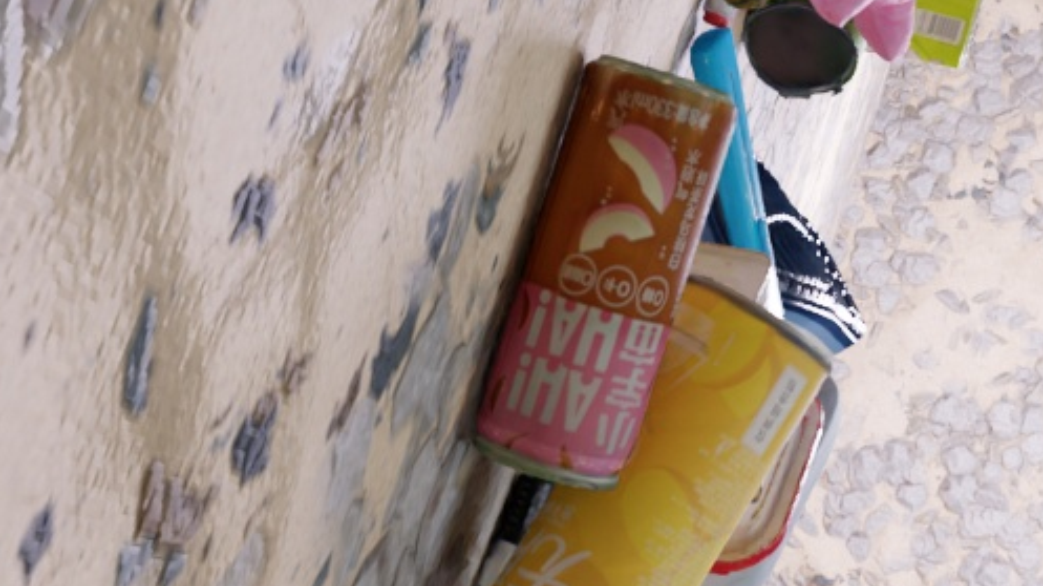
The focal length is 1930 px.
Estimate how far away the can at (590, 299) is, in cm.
68.6
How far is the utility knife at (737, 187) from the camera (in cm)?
92.8
